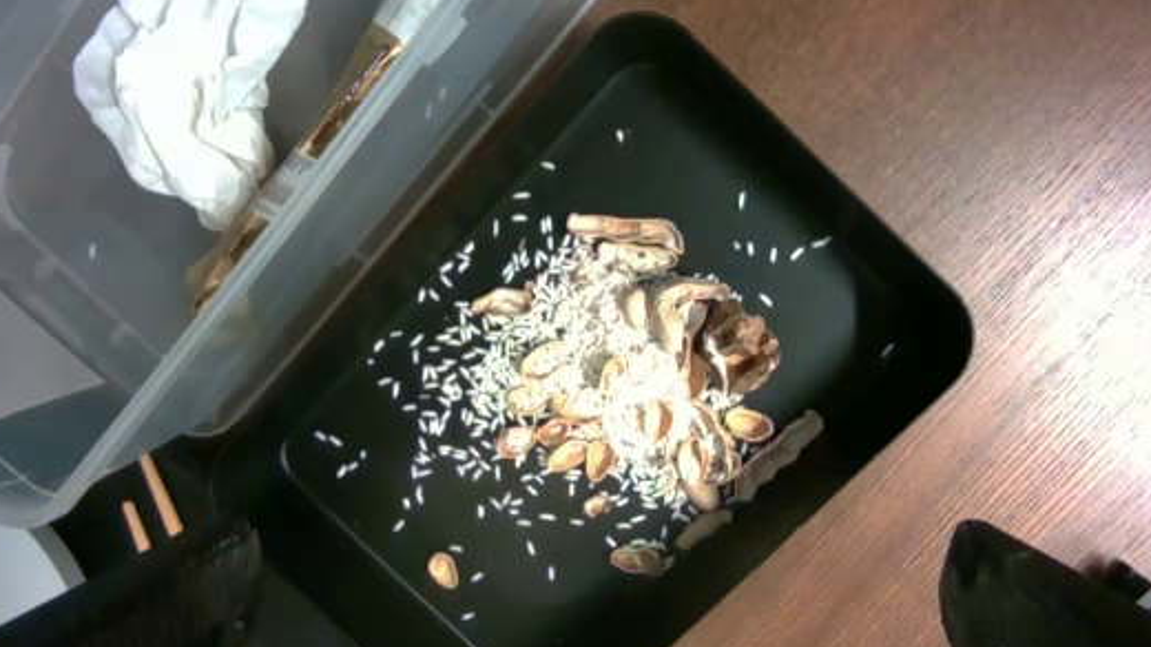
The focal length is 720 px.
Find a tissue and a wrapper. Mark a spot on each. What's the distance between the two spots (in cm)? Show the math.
Tissue: at (193, 58), depth ≈ 27.6 cm
Wrapper: at (346, 83), depth ≈ 29.5 cm
Gap across the image ≈ 5.3 cm
Depth gap = 29.5 - 27.6 = 1.9 cm
Total distance = √(gap across the image² + depth gap²) = √(5.3² + 1.9²) = 5.6 cm
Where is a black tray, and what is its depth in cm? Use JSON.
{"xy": [844, 315], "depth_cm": 30.2}
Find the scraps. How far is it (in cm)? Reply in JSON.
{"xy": [645, 373], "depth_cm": 30.4}
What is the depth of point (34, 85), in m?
0.325
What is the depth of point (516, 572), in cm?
32.9
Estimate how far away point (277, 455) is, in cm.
33.3
